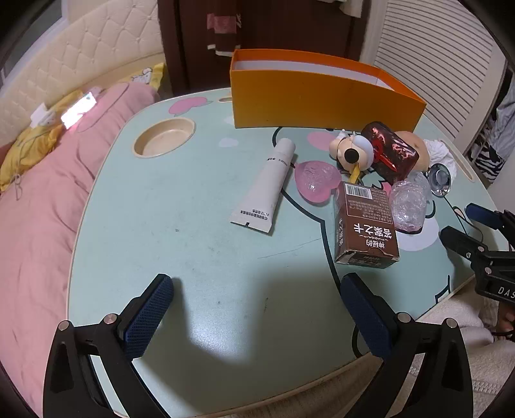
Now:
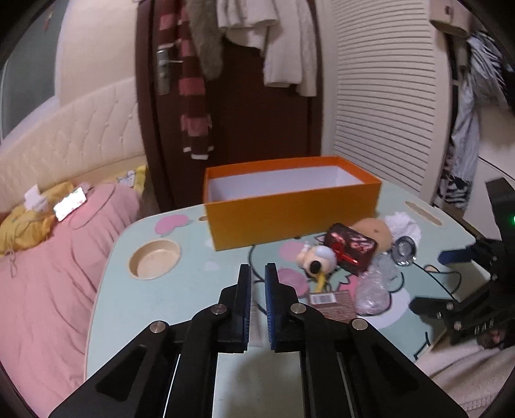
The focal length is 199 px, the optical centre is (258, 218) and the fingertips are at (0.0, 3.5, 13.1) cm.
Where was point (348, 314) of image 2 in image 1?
[384, 218]
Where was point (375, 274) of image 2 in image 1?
[416, 184]
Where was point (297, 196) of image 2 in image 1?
[336, 82]
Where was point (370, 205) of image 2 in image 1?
[409, 122]
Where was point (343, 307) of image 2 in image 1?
[380, 208]
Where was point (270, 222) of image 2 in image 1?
[304, 102]
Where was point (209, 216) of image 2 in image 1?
[233, 86]
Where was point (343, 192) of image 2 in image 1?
[386, 94]
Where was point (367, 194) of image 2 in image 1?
[410, 107]
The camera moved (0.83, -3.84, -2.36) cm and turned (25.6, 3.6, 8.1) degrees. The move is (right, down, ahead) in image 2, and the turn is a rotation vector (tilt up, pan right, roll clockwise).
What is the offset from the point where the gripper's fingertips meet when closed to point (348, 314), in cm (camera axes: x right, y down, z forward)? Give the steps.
Same point in image 1: (384, 218)
Lens distortion: noticeable, but triangulation still works here
Corrected for the turn = (384, 218) rotated by (-25.6, -3.6, -8.1) degrees = (382, 292)
Parallax in x = 382 − 348 = 34 px
Pixels from centre = 382 − 258 = 124 px
Depth = (focal length × move right − pixels from centre × move ahead) / parallax = (199 × 0.83 − 124 × (-2.36)) / 34 = (165.17 − (-292.64)) / 34 = 457.81 / 34 = 13.5 cm
Right of the camera ≈ 7.3 cm
Down from the camera ≈ 7.8 cm
From the fingertips = (right, down, depth) − fingertips = (7.3, 7.8, 13.5) − (0.0, 3.5, 13.1) = (7.3, 4.3, 0.4) cm
Would the fingertips close on that exact spot? no
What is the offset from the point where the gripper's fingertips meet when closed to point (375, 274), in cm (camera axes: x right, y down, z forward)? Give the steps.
Same point in image 1: (416, 184)
Lens distortion: too large to triangulate
Depth ≈ 15.4 cm
Right of the camera ≈ 10.8 cm
Down from the camera ≈ 5.2 cm
From the fingertips = (right, down, depth) − fingertips = (10.8, 5.2, 15.4) − (0.0, 3.5, 13.1) = (10.8, 1.7, 2.3) cm
Would the fingertips close on that exact spot? no
